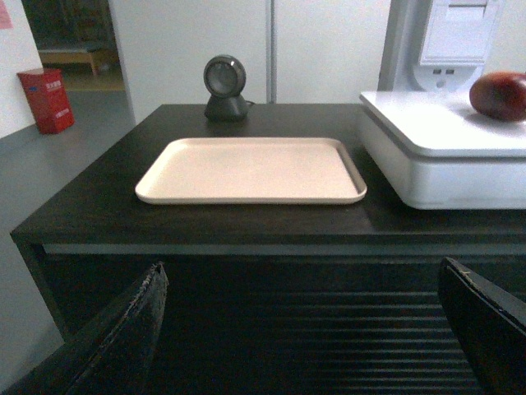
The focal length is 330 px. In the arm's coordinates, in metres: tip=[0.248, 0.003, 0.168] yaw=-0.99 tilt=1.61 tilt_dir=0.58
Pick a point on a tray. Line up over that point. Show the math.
Tray: at (300, 170)
Going straight down, the gripper lands: below the image
Error right in the image ≈ 0.038 m
Error up in the image ≈ 0.383 m
Image right, in the arm's axes = (cos(yaw), sin(yaw)) = (cos(-0.99), sin(-0.99)) = (0.549, -0.836)
Image up, in the arm's axes = (-sin(yaw), cos(yaw)) = (0.836, 0.549)
Move = error right × image right + error up × image up = 0.038 × (0.549, -0.836) + 0.383 × (0.836, 0.549) = (0.341, 0.178) m
Target = tip + move = (0.248, 0.003) + (0.341, 0.178) = (0.589, 0.181) m
Length of the move = √(0.341² + 0.178²) = 0.385 m
Lined up already (within 0.02 m)? 0.385 ≥ 0.02, so no
